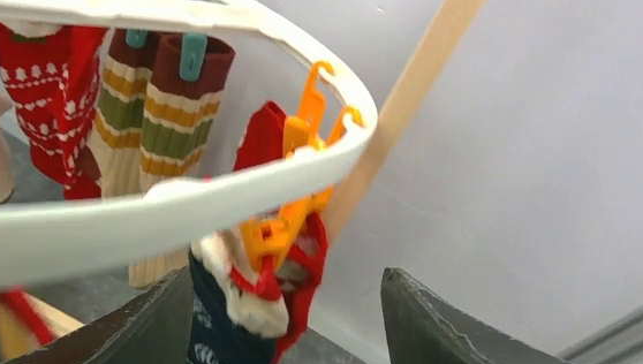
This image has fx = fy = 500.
Let me know the depth of the surface at (375, 95).
about 46.5 cm
Need the farther of the surface at (580, 342) and the surface at (108, 349) from the camera.
the surface at (580, 342)
If I'm looking through this camera, how far away is the surface at (602, 297)?
about 48.4 cm
quick q: the surface at (612, 351) under 100 cm from the cam? (yes/no)
yes
More than 30 cm between the camera and the surface at (627, 285)? (yes/no)
yes
Please report the distance between the lens and the surface at (449, 294).
about 56.1 cm
